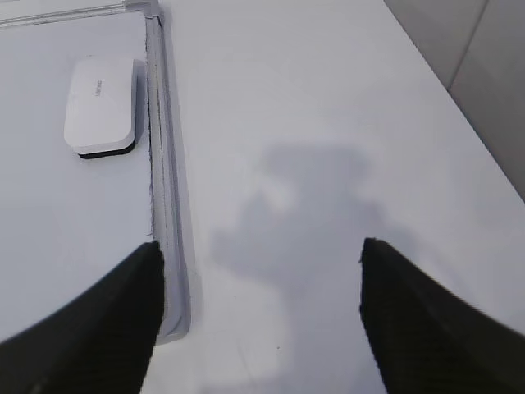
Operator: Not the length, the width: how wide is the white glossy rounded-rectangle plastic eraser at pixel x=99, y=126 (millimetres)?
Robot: 65 mm
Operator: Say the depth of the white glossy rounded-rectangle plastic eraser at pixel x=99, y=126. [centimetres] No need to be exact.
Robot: 38 cm
